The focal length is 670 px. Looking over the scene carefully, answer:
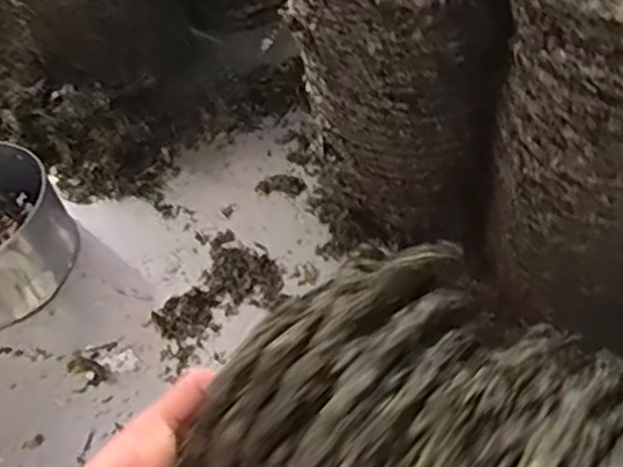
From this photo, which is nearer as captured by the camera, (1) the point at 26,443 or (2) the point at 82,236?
(1) the point at 26,443

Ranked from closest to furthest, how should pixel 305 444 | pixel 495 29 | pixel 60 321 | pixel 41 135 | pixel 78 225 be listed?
pixel 305 444
pixel 495 29
pixel 60 321
pixel 78 225
pixel 41 135

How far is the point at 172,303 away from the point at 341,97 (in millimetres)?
273

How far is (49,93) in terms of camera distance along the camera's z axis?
89.4 centimetres

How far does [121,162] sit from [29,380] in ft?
0.914

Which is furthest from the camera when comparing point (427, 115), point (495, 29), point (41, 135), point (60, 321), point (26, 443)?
point (41, 135)

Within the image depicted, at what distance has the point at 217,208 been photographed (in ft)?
2.524

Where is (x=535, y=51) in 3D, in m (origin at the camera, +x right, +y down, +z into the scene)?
(0.146, -0.119, 0.415)

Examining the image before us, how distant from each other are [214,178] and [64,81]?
27.7 cm

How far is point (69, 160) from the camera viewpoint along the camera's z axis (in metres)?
0.846

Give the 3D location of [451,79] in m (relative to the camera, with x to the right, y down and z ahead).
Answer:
(0.112, -0.123, 0.516)

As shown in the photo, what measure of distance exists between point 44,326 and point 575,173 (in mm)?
531

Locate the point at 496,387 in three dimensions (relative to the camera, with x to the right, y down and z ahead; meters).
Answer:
(0.084, 0.069, 0.296)

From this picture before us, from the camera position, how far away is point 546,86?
418 millimetres

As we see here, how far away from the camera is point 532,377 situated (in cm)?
29.6

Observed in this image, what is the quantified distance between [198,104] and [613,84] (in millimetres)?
597

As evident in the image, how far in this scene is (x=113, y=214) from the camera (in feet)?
2.586

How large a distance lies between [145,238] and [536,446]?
56.3cm

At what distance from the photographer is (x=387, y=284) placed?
33.1 centimetres

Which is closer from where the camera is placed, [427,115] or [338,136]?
[427,115]

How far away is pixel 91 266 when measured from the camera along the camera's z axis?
28.81 inches

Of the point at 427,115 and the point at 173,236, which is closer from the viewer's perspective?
the point at 427,115

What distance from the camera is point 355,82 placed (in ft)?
1.788
